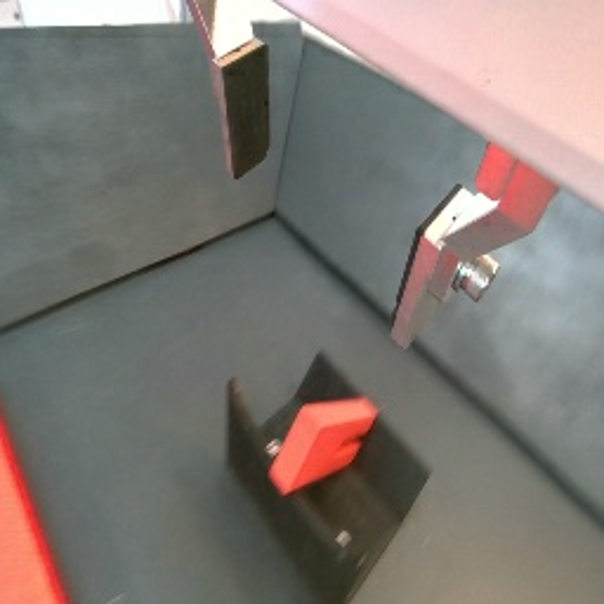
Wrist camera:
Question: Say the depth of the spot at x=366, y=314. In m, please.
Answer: About 0.437 m

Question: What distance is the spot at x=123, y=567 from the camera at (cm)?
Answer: About 24.6 cm

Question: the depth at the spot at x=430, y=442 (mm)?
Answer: About 341 mm

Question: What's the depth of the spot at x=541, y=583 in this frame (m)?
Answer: About 0.278 m

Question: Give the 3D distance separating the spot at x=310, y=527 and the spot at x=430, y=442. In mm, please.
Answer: About 166 mm

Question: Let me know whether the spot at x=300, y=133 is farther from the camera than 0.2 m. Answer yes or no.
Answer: Yes

